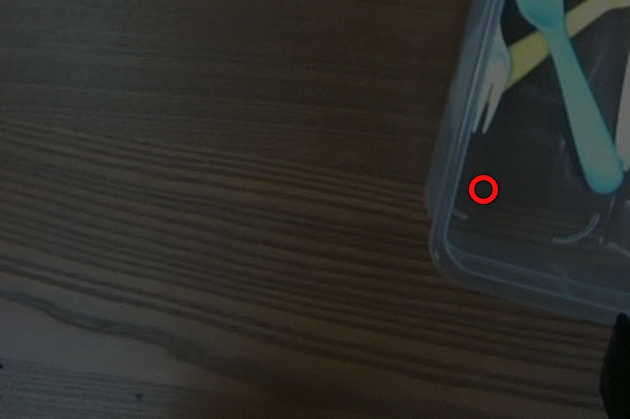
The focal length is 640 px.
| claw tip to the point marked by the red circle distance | 31.4 centimetres |
